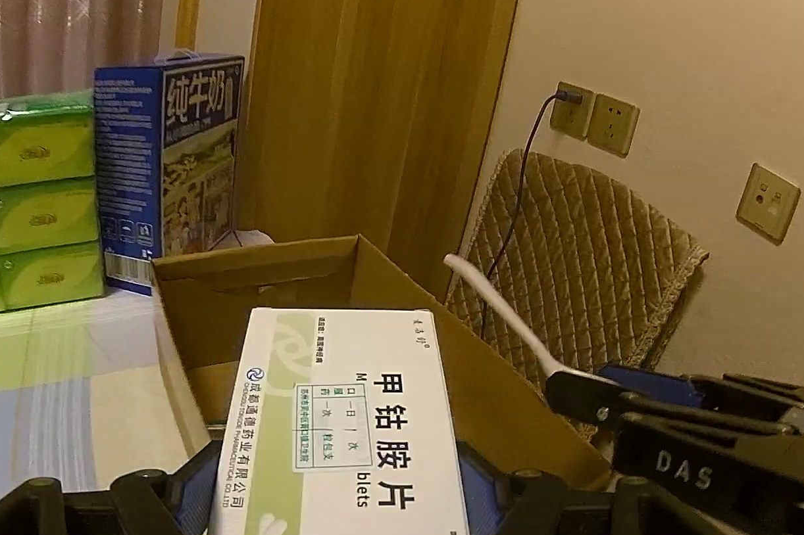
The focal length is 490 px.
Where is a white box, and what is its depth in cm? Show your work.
Pixel: (337, 469)
Edge pixels: (222, 449), (456, 455)
Apparent size = sqrt((456 - 222)**2 + (455 - 449)**2) = 234 px
Actual size ~ 6.5 cm
Distance from the camera = focal length * actual size / apparent size = 490 * 6.5 / 234 = 13.6 cm
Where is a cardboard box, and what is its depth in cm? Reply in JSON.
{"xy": [209, 294], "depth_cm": 43.2}
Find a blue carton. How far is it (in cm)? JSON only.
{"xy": [165, 119], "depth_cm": 45.7}
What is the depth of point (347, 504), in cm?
12.0
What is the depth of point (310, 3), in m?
0.58
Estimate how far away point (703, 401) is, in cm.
17.4
